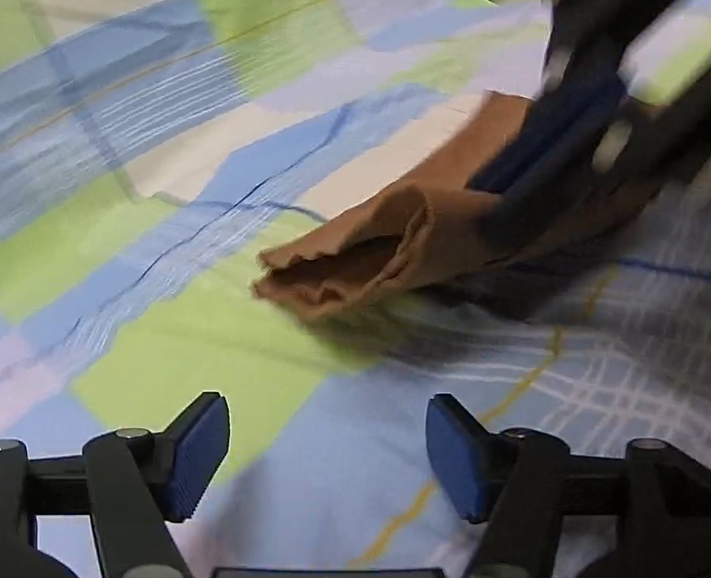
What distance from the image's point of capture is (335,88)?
1.945 ft

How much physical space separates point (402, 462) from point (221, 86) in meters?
0.535

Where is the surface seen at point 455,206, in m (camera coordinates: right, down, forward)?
(0.028, -0.023, 0.161)

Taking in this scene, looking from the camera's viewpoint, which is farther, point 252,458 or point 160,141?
point 160,141

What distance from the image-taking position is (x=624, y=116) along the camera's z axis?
0.437 ft

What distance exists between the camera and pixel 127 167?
0.539m

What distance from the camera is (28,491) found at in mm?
81

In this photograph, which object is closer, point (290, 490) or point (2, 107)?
point (290, 490)

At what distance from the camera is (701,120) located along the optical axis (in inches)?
4.46

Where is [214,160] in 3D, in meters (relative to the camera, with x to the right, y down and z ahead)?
(-0.131, -0.120, 0.534)

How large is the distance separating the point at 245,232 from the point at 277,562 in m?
0.242

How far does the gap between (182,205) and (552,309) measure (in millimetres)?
349

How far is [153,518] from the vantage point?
77 mm

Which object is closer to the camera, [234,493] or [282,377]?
[234,493]

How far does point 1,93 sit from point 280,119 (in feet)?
0.913

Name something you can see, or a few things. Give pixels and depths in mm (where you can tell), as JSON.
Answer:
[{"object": "checked bedsheet", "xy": [13, 133], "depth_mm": 461}, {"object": "brown cloth", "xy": [368, 258]}]

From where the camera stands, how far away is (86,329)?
33.4 centimetres

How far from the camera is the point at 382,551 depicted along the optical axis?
5.38 inches
